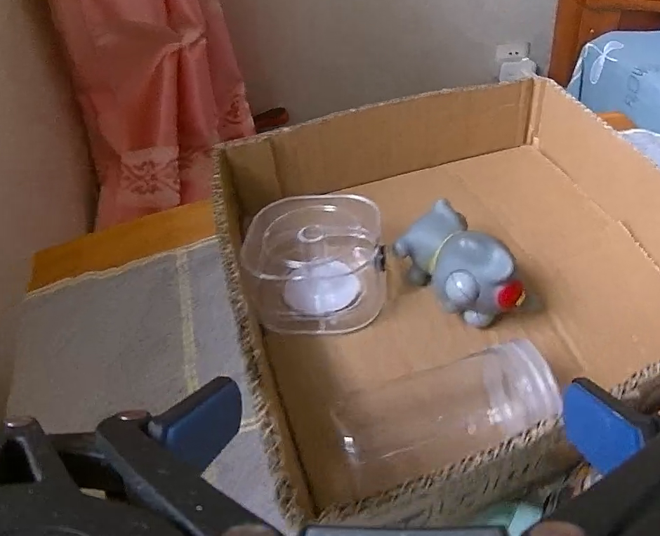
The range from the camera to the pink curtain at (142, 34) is 0.591 meters.
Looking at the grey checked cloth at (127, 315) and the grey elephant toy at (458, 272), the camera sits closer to the grey elephant toy.
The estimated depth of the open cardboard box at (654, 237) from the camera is 0.279 meters.
